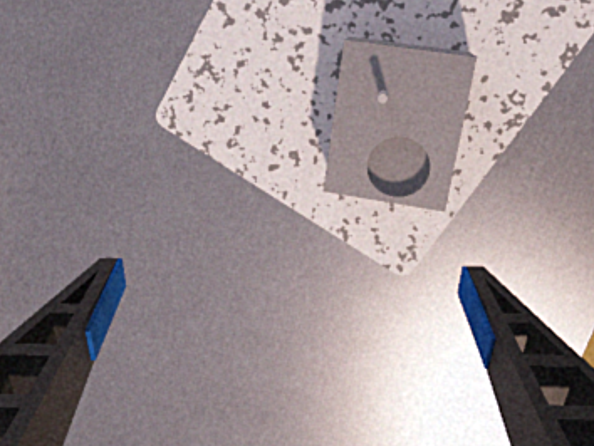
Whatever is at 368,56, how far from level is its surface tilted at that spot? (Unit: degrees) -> about 0 deg
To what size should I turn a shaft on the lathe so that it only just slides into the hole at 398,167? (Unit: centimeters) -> about 5 centimetres
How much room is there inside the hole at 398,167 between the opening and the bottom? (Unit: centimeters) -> about 1 centimetre
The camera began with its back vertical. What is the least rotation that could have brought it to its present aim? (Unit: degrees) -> about 67 deg
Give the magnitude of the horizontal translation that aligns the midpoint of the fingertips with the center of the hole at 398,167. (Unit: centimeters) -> about 5 centimetres
